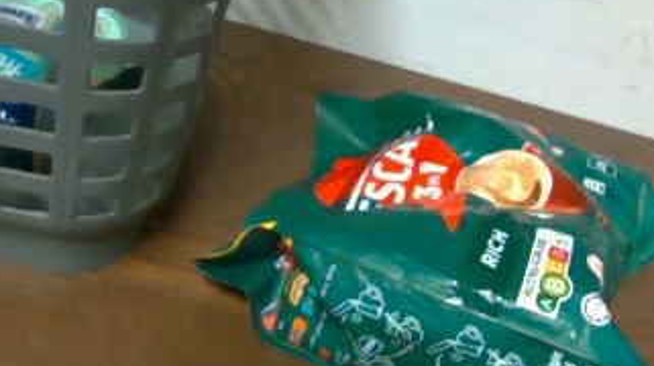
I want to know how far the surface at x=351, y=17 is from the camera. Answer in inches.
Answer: 23.8
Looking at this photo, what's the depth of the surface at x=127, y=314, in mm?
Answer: 309
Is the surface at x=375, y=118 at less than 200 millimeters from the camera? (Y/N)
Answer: N
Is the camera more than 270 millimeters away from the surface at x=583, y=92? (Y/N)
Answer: Y
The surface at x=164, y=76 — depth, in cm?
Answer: 26.8
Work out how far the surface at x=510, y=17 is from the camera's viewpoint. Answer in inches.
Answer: 23.4
